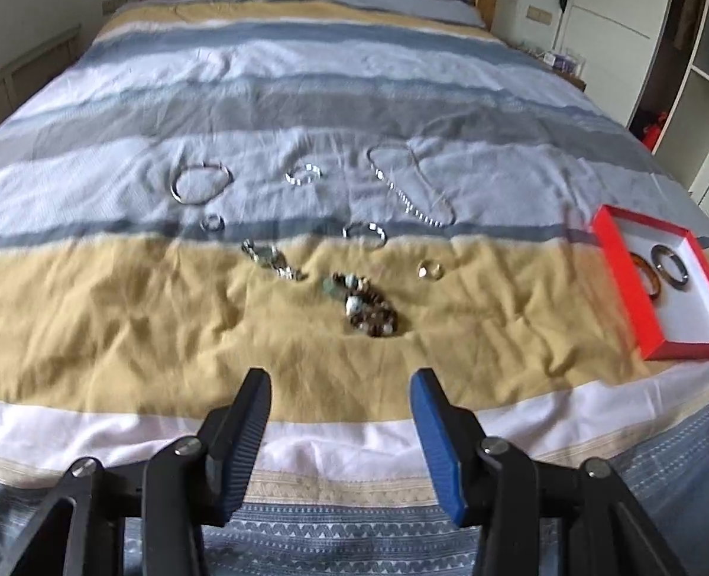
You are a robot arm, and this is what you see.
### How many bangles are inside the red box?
There are two bangles inside the red box.

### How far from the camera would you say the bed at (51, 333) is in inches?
8.7

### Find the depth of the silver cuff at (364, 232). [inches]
13.3

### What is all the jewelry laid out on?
It is laid out on a bed with a striped cover, apart from the pieces in a box.

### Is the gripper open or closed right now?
The gripper is open, with a wide gap between its two fingers.

